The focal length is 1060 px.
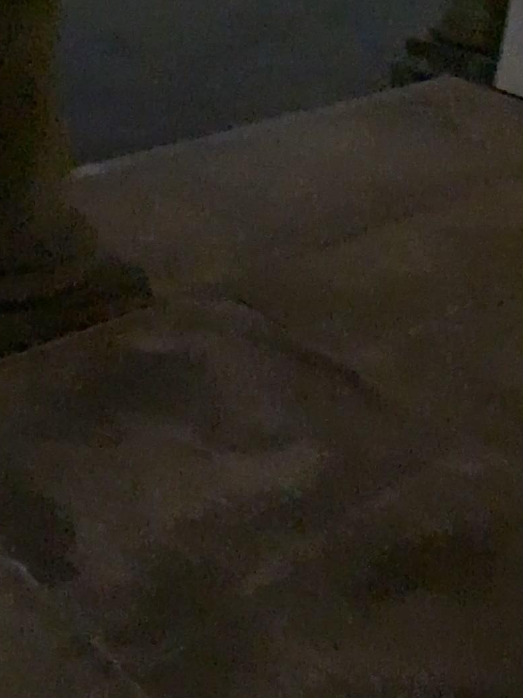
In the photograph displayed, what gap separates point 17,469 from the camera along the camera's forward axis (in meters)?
2.26

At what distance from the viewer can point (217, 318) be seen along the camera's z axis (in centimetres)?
284

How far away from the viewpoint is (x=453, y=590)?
2009 millimetres

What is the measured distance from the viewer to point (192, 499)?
7.21 ft

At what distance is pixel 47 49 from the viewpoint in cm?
249

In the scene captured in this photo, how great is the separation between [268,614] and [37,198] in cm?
124

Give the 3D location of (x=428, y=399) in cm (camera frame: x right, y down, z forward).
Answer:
(40, 12, 256)

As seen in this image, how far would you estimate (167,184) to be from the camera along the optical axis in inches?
143

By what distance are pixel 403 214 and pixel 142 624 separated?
1974 mm

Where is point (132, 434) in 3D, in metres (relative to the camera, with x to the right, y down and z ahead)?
(-0.29, 0.19, 2.39)

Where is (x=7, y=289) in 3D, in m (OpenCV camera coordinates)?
(-0.62, -0.15, 2.63)

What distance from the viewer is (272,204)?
3.52m

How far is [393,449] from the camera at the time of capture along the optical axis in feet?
7.82

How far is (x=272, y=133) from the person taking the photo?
409 cm
